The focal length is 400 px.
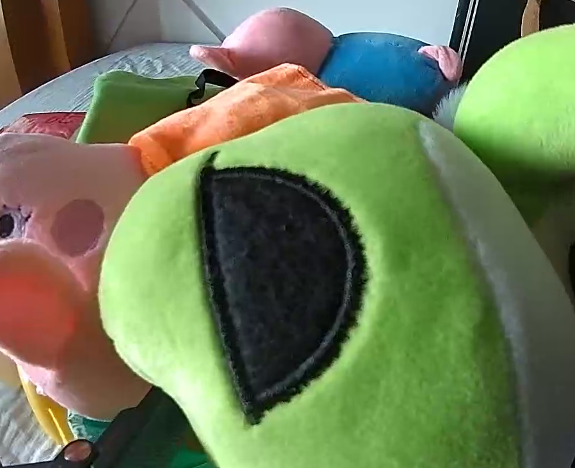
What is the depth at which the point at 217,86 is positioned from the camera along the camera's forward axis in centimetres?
22.5

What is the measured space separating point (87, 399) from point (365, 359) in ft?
0.34

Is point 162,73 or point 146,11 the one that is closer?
point 162,73

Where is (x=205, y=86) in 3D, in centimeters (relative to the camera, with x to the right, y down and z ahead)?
(-5.1, -8.6, 21.7)

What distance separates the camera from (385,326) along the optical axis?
0.06 metres

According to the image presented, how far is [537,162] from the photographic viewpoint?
0.241ft

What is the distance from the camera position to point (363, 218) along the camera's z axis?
2.46 inches

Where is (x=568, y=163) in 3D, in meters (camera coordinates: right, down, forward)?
(0.060, -0.017, 0.069)

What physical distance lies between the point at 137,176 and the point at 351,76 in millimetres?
167

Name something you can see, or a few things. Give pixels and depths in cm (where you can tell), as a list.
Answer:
- black gift bag [526,13]: 25.1 cm
- green frog plush [361,345]

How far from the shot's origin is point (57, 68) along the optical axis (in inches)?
22.14

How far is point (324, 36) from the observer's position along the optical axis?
0.26m

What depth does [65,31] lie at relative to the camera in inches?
20.33

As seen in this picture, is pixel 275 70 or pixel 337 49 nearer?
pixel 275 70

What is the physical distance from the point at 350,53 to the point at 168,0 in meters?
0.45

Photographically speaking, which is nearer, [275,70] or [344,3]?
[275,70]

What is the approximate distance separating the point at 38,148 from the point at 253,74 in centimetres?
16.7

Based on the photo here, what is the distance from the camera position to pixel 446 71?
0.750 ft
